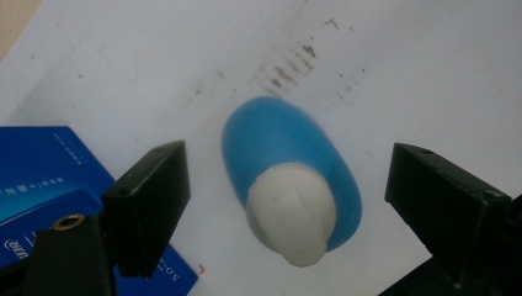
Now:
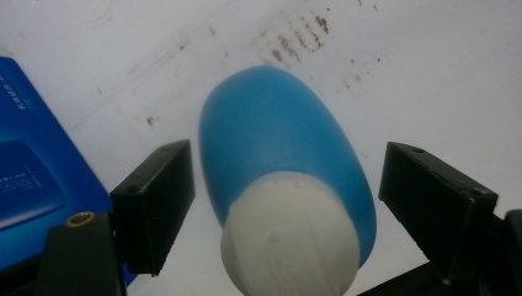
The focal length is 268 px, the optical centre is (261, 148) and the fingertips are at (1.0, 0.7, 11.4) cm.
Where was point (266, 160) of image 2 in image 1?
[270, 158]
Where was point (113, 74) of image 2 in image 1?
[146, 123]
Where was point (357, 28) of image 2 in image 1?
[339, 48]
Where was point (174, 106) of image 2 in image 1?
[198, 139]
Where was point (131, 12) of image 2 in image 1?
[153, 72]
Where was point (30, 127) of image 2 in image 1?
[87, 178]
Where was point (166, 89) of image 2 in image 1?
[190, 127]
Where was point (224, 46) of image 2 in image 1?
[232, 84]
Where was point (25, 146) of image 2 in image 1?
[86, 193]
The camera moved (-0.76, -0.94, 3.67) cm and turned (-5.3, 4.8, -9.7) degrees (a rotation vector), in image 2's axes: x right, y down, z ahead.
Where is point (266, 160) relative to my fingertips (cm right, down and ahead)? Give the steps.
Same point in image 1: (270, 158)
Lens distortion: small
Corrected for the turn = (270, 158) rotated by (5.3, -4.8, 9.7) degrees = (248, 133)
Shift in y = 133 - 160 = -27 px
Pixels from centre = 133 - 148 = -15 px
Depth = (focal length · move down - pixels from centre · move ahead) / shift = (268 · (-0.94) - (-15) · 3.67) / (-27) = (-251.92 - (-55.05)) / (-27) = -196.87 / (-27) = 7.3 cm
Right of the camera = (x - centre x) · depth / focal length = (266 - 261) · 7.3 / 268 = 0.1 cm
Down from the camera = (y - centre y) · depth / focal length = (160 - 148) · 7.3 / 268 = 0.3 cm
Offset = (right, down, depth) - fingertips = (0.1, 0.3, 7.3) - (1.0, 0.7, 11.4) = (-0.9, -0.4, -4.1) cm
Would the fingertips close on that exact spot? maybe
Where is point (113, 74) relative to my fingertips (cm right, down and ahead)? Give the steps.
Same point in image 1: (146, 123)
Lens distortion: small
Corrected for the turn = (146, 123) rotated by (5.3, -4.8, 9.7) degrees = (125, 74)
Shift in x = 125 - 113 = 12 px
Pixels from centre = 125 - 261 = -136 px
Depth = (focal length · move right - pixels from centre · move ahead) / shift = (268 · (-0.76) - (-136) · 3.67) / 12 = (-203.68 - (-499.12)) / 12 = 295.44 / 12 = 24.6 cm
Right of the camera = (x - centre x) · depth / focal length = (113 - 261) · 24.6 / 268 = -13.6 cm
Down from the camera = (y - centre y) · depth / focal length = (74 - 148) · 24.6 / 268 = -6.8 cm
Offset = (right, down, depth) - fingertips = (-13.6, -6.8, 24.6) - (1.0, 0.7, 11.4) = (-14.6, -7.5, 13.2) cm
Would the fingertips close on that exact spot? no
